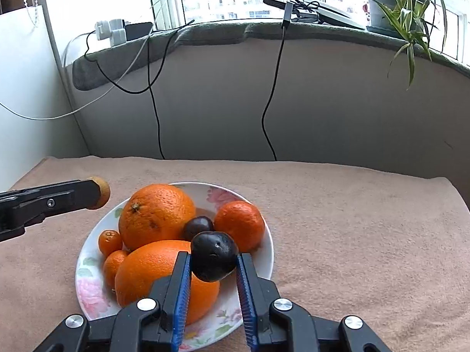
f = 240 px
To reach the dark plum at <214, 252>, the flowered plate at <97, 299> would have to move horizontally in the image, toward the right.
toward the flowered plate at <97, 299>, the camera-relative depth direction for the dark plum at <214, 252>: farther
